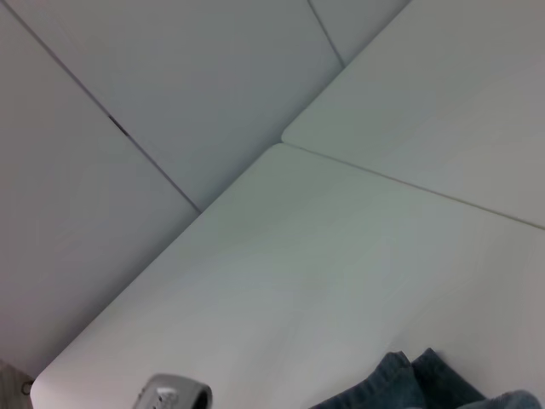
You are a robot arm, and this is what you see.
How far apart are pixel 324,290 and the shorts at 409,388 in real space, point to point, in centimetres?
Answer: 18.7 cm
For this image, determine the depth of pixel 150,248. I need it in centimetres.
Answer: It's 90.3 cm away.
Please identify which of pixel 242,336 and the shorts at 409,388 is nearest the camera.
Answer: Going with the shorts at 409,388.
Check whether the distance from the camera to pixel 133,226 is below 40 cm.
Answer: No
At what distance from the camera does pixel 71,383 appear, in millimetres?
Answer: Roughly 782 mm from the viewpoint.
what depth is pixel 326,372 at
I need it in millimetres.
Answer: 548 mm.
